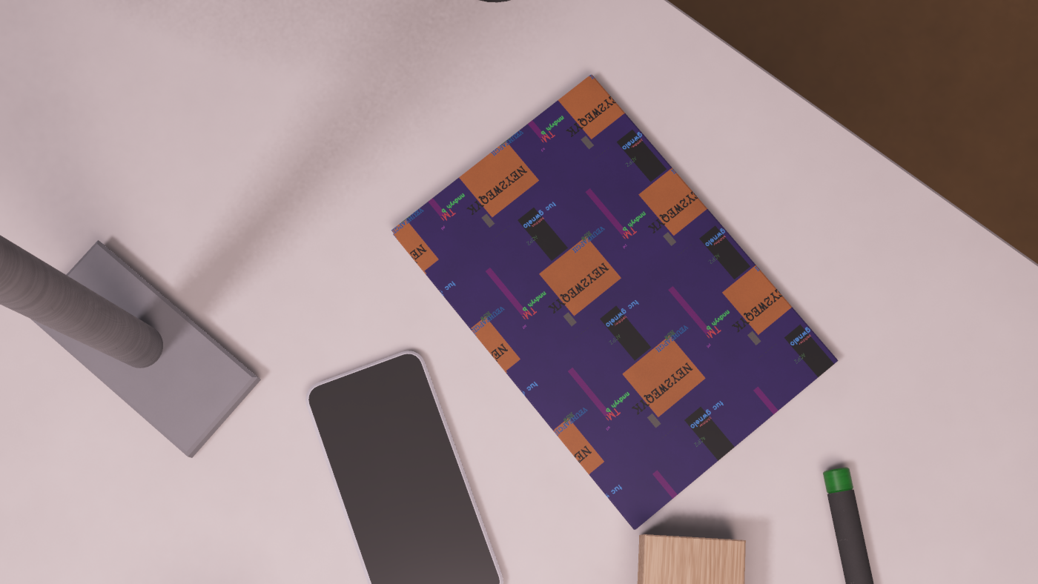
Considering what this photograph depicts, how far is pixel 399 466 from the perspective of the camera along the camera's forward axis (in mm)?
793

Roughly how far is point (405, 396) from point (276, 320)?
0.296 ft

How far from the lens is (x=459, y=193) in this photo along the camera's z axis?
2.689 ft

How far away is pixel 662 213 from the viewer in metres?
0.817

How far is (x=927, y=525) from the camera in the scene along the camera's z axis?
31.30 inches

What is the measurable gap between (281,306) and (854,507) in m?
0.352

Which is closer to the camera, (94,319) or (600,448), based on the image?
(94,319)

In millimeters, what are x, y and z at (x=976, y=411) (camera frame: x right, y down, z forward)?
(268, 70, 807)

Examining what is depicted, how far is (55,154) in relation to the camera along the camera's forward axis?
2.742ft

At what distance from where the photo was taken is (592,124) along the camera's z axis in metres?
0.827

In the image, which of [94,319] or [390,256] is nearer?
[94,319]

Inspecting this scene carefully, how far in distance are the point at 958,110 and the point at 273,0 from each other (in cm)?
118.8

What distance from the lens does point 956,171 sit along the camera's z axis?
1780mm

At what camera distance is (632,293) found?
31.83 inches

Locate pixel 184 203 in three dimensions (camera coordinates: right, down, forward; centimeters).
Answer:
(-20.1, -5.3, 83.0)

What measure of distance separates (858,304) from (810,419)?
0.245 ft

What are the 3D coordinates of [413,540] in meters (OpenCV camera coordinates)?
(-0.060, 0.142, 0.785)

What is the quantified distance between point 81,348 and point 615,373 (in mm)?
309

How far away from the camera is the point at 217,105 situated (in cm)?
84.1

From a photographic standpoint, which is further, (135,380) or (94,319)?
(135,380)

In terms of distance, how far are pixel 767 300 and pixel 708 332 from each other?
4.0 cm
